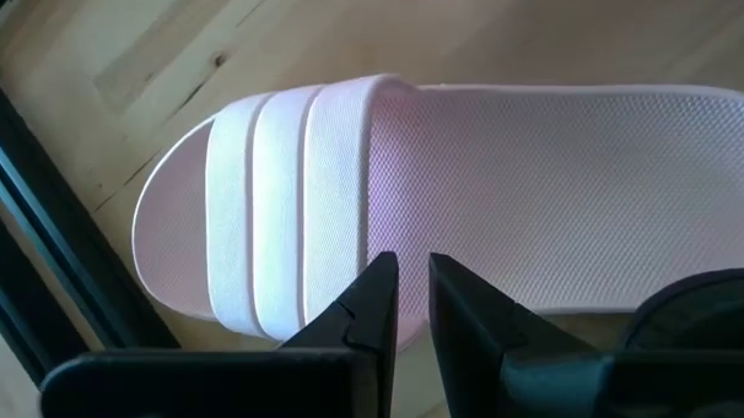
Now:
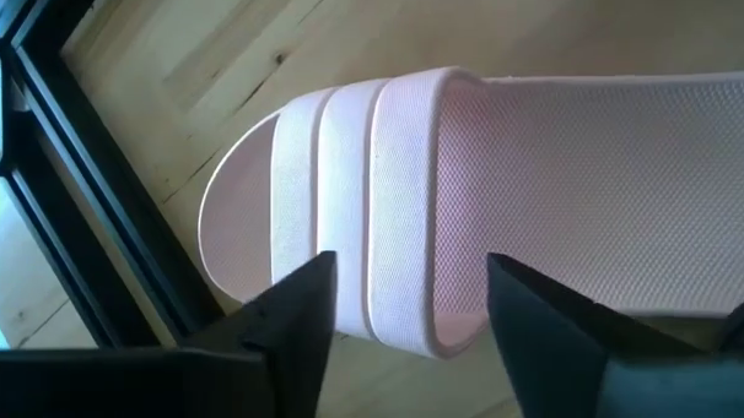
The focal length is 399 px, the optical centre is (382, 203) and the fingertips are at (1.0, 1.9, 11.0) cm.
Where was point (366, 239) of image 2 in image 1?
[301, 245]
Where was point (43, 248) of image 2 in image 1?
out of view
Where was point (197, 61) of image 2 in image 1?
[130, 62]
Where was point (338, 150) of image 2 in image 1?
[272, 157]
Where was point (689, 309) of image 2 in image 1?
[605, 305]
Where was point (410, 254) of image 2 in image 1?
[344, 260]
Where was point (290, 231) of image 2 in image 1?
[226, 238]
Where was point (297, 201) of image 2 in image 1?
[232, 208]
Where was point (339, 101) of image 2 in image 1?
[273, 108]
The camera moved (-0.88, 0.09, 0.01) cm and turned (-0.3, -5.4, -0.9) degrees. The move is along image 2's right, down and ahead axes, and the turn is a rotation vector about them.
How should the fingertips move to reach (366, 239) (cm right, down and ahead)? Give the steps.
Same point in image 1: (301, 245)
Lens distortion: small
Without the rotation = (301, 245) rotated by (0.3, 5.4, 0.9) degrees = (339, 241)
Parallax in x = 339 - 366 = -27 px
Pixels from centre = 339 - 382 = -43 px
Depth = (focal length * move right - pixels from centre * move ahead) / parallax = (399 * (-0.88) - (-43) * 0.01) / (-27) = (-351.12 - (-0.43)) / (-27) = -350.69 / (-27) = 13.0 cm
Right of the camera = (x - centre x) * depth / focal length = (366 - 382) * 13.0 / 399 = -0.5 cm
Down from the camera = (y - centre y) * depth / focal length = (239 - 203) * 13.0 / 399 = 1.2 cm
Offset = (right, down, depth) - fingertips = (-0.5, 1.2, 13.0) - (1.0, 1.9, 11.0) = (-1.5, -0.7, 2.0) cm
Between the fingers? no
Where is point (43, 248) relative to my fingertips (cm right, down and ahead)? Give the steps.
Same point in image 1: out of view, so can't triangulate
Depth by eye: about 24.9 cm
Right of the camera: about -21.5 cm
Down from the camera: about 2.8 cm
Offset = (right, down, depth) - fingertips = (-21.5, 2.8, 24.9) - (1.0, 1.9, 11.0) = (-22.5, 0.9, 13.9) cm
Between the fingers? no
